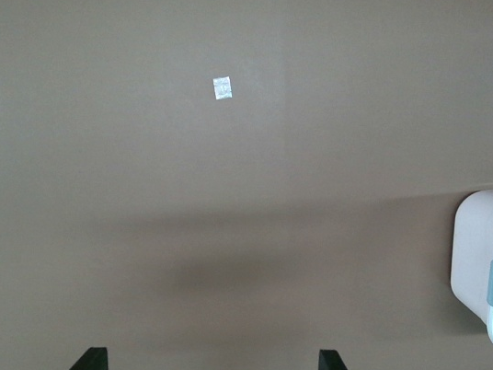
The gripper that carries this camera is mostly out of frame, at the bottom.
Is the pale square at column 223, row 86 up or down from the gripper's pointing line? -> Up.
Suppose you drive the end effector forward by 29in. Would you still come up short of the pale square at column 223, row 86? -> No.
